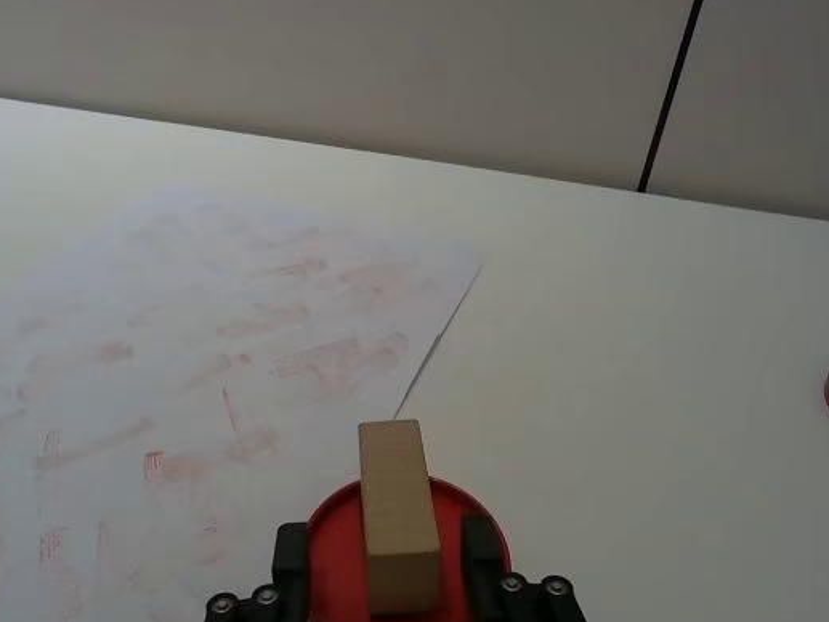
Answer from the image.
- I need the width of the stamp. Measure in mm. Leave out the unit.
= 19
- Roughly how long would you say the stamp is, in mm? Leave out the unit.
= 54
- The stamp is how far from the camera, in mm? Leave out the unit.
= 169
